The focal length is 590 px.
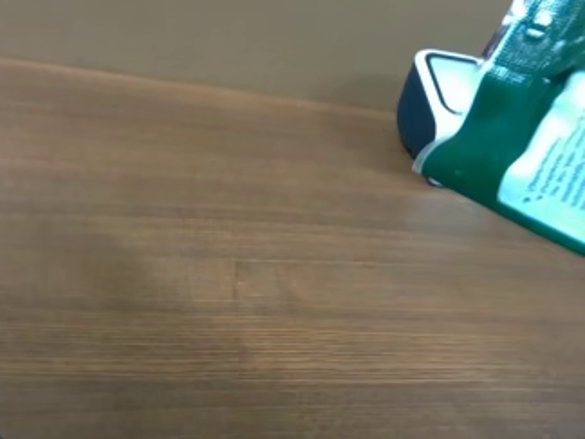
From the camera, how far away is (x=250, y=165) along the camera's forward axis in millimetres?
506

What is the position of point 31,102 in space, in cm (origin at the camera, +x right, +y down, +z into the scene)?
(-22.4, -10.0, 51.0)

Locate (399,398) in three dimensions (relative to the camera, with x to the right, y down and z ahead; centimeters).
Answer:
(6.2, 10.3, 33.0)

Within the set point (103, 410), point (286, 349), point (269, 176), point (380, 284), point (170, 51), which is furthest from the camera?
point (170, 51)

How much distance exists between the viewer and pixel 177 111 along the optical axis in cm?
55.6

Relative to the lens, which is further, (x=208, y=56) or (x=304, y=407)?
(x=208, y=56)

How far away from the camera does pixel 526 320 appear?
41.7cm

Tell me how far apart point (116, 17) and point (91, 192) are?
0.733 feet

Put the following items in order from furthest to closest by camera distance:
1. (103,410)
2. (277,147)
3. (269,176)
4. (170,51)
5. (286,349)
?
(170,51) → (277,147) → (269,176) → (286,349) → (103,410)

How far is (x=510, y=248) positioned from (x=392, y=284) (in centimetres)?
13.7

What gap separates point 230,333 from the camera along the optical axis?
1.123ft

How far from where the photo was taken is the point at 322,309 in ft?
1.235

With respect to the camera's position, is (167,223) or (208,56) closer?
(167,223)

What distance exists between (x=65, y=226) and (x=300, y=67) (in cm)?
33.0

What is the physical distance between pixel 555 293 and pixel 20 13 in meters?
0.526

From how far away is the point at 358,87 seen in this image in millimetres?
652

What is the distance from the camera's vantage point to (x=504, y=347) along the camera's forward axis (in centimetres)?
38.7

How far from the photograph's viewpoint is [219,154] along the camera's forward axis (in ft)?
1.667

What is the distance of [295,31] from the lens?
0.604 m

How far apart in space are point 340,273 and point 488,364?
0.115m

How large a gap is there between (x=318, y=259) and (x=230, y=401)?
0.145m

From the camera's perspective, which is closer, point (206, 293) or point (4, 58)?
point (206, 293)

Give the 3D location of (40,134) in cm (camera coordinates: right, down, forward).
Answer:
(-20.0, -6.7, 47.0)
